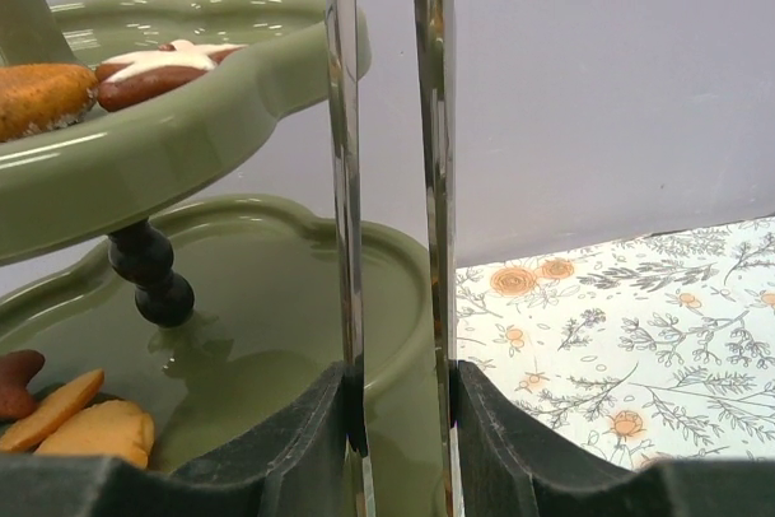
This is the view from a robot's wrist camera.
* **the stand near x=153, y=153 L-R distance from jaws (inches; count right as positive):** -1.8
